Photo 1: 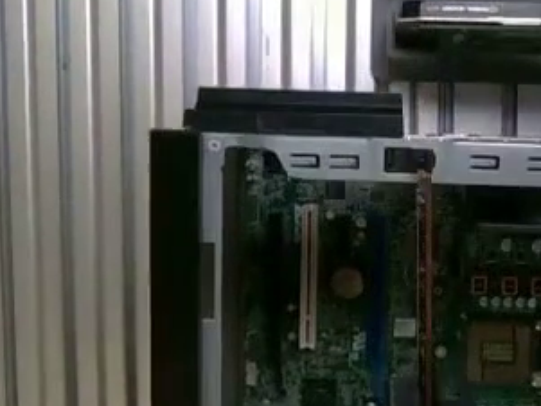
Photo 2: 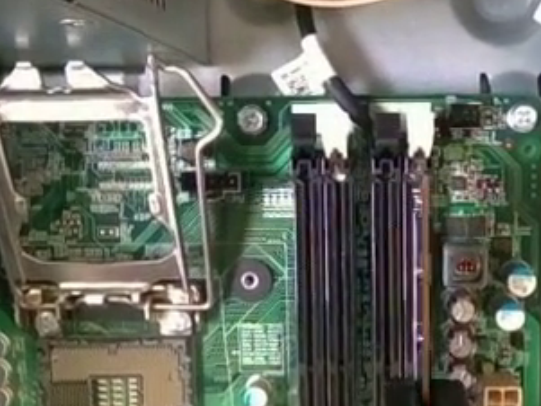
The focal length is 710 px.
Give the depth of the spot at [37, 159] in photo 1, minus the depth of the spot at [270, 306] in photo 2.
278 mm.
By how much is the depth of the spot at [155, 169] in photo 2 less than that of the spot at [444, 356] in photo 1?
246 mm.
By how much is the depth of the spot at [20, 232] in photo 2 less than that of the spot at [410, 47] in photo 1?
196 mm.
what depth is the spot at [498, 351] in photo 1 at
About 422 mm.
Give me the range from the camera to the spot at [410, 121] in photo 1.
About 433 mm.
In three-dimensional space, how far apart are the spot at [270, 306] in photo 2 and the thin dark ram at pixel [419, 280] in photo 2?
About 43 mm.
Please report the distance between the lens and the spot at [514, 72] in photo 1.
About 418 mm.
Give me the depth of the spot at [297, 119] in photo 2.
About 171 mm.
